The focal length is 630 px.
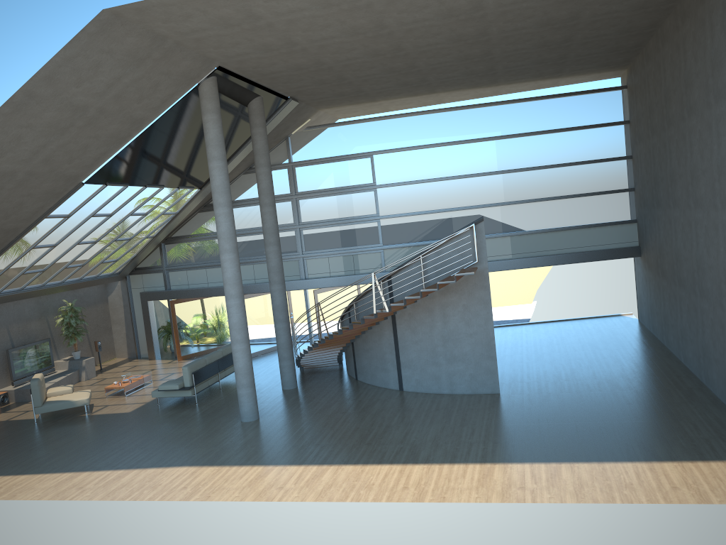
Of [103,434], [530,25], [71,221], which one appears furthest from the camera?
[71,221]

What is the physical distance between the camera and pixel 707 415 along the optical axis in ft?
34.1

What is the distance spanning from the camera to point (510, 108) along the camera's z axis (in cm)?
1771

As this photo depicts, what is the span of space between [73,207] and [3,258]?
2.03 meters

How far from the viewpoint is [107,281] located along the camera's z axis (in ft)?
66.9

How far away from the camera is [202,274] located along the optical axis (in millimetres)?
20029

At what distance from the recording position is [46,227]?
553 inches

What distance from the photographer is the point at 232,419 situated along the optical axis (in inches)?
518

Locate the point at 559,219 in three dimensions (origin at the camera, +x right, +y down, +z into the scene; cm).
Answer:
(557, -150, 1787)

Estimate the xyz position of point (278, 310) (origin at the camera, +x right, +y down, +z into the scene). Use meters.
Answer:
(-2.00, 0.90, 14.94)

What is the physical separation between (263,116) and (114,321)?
1095cm

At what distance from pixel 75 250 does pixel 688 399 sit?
14605 mm

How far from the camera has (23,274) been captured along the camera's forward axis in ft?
51.3

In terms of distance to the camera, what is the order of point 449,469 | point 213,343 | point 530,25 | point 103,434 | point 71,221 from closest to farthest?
point 449,469
point 530,25
point 103,434
point 71,221
point 213,343

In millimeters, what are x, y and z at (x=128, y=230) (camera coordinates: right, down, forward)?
(-6519, -1174, 17491)

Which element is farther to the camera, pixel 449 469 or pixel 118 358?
pixel 118 358

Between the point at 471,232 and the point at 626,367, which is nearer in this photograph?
the point at 471,232

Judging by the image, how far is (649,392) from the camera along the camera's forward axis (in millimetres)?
11921

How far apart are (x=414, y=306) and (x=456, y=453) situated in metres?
4.04

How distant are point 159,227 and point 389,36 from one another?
33.5 ft

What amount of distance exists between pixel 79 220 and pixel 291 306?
776cm

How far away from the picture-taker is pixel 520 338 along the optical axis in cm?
1800

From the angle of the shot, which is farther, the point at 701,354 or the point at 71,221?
the point at 71,221
